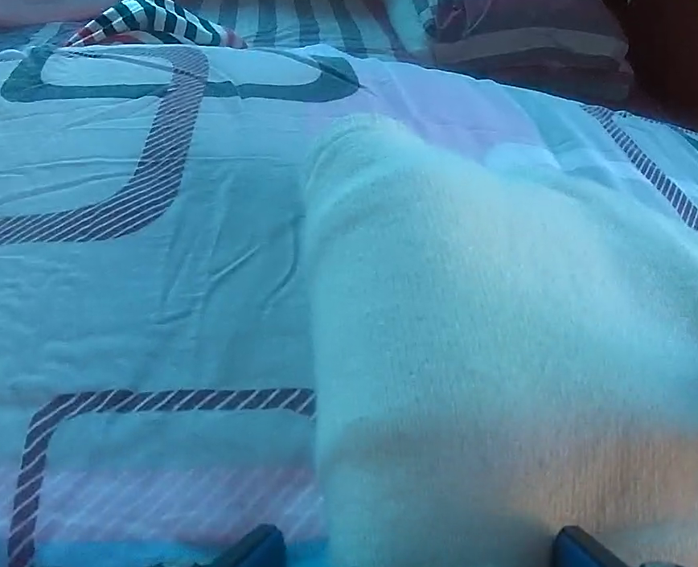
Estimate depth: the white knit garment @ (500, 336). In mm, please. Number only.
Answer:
162
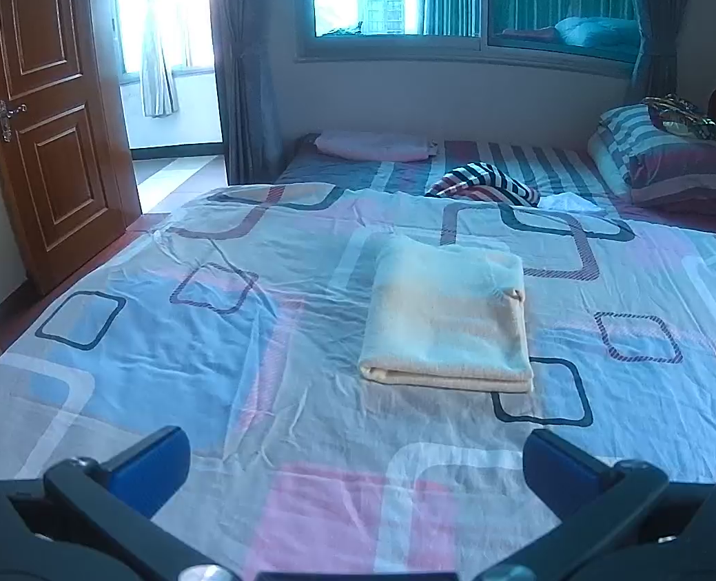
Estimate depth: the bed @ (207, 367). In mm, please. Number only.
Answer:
541
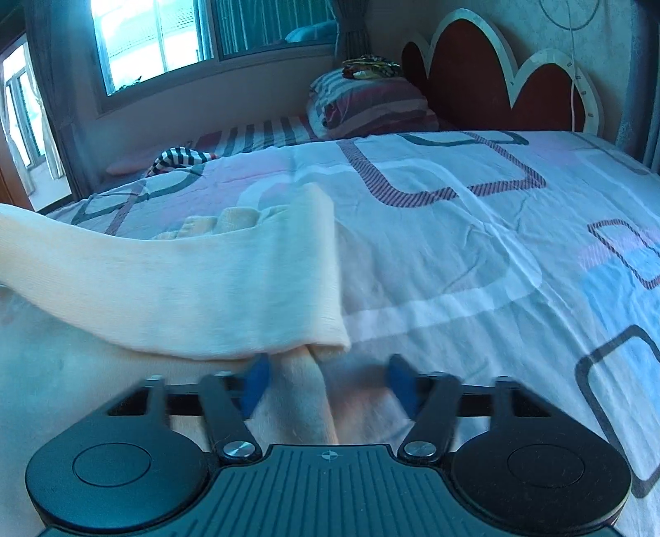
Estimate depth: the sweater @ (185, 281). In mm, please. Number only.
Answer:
183
